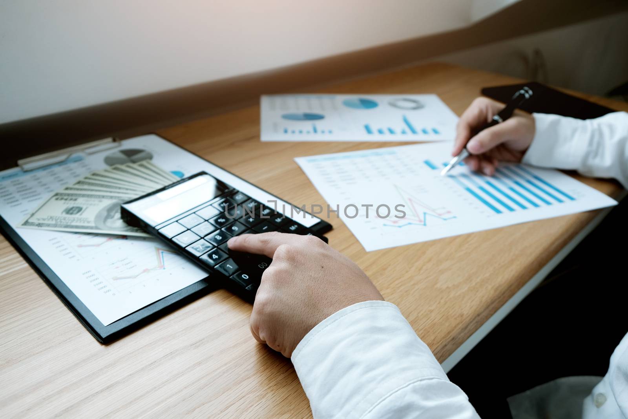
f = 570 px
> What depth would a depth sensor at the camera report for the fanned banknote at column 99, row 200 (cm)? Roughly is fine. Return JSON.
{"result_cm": 51}
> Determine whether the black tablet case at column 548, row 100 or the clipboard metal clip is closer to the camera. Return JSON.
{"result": "clipboard metal clip"}
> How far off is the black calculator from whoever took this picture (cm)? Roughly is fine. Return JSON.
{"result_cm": 46}
